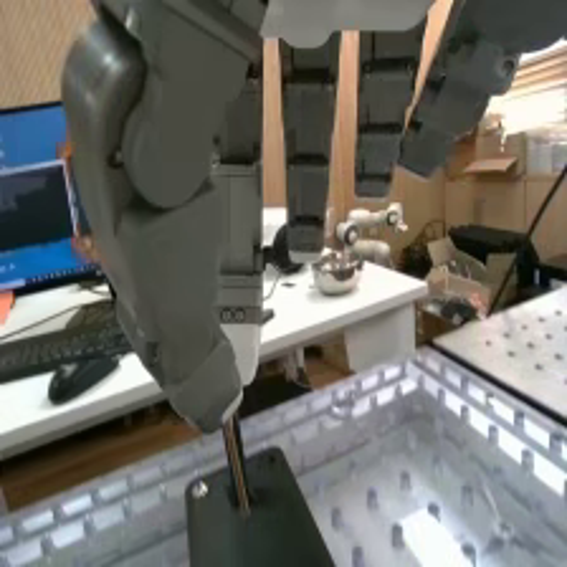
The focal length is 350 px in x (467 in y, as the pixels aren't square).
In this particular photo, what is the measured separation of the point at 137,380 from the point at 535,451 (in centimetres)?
51.8

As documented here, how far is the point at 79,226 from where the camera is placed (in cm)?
82.5

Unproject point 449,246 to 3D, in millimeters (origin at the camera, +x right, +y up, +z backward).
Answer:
(1152, 190, -2459)

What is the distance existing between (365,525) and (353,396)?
0.112 metres

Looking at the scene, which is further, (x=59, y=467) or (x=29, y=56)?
(x=29, y=56)

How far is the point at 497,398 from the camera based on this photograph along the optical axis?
270mm

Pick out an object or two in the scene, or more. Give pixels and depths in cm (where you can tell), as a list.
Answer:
- clear container (302,426)
- black block (279,525): 19.5 cm

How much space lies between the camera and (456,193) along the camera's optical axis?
118.69 inches

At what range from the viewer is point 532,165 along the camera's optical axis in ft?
7.834

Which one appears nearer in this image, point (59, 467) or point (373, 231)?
point (59, 467)

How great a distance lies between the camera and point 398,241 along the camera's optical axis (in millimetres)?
3067

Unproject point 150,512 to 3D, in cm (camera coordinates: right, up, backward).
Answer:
(-9.3, -11.8, -23.3)

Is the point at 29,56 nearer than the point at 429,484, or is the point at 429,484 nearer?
the point at 429,484

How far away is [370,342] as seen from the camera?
699mm

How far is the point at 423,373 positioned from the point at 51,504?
31.1cm

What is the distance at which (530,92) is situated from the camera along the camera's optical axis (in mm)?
2549

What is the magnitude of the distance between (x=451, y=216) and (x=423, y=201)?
0.867 ft

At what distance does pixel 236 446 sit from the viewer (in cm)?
20.8
